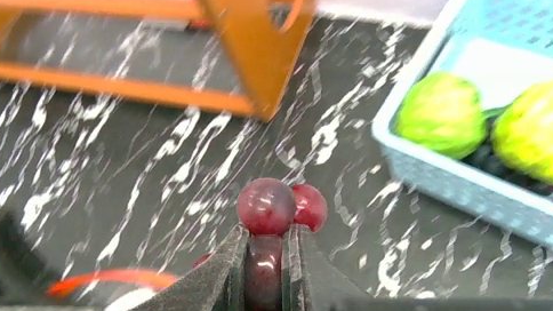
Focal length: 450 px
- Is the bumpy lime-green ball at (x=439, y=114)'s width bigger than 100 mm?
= No
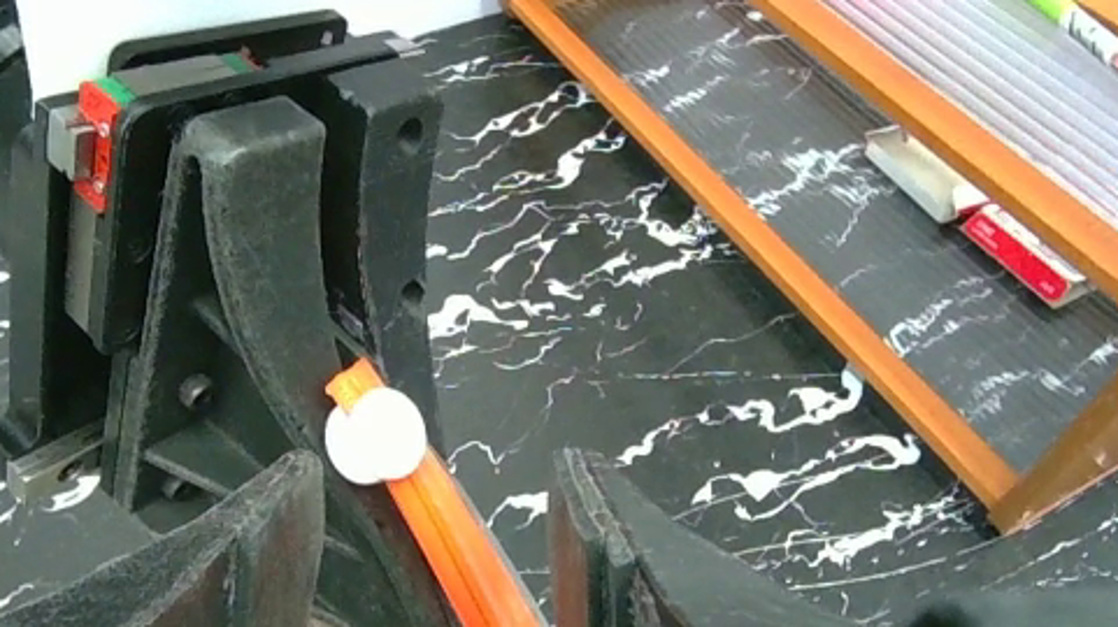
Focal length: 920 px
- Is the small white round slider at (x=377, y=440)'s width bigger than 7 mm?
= Yes
